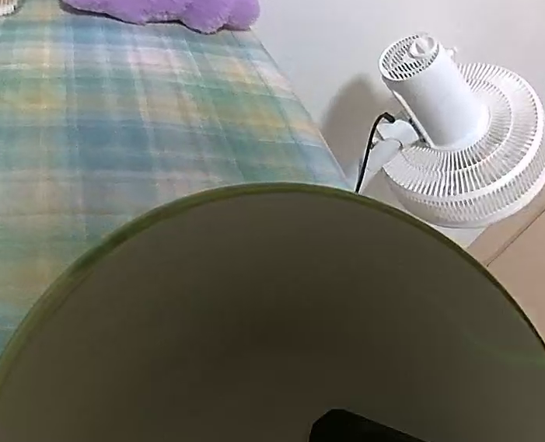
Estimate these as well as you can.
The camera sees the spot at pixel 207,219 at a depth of 0.083 m.
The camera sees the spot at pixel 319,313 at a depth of 0.107 m.
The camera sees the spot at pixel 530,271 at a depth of 1.056 m.
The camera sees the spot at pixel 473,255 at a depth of 1.204 m.
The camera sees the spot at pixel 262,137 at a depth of 0.404 m.
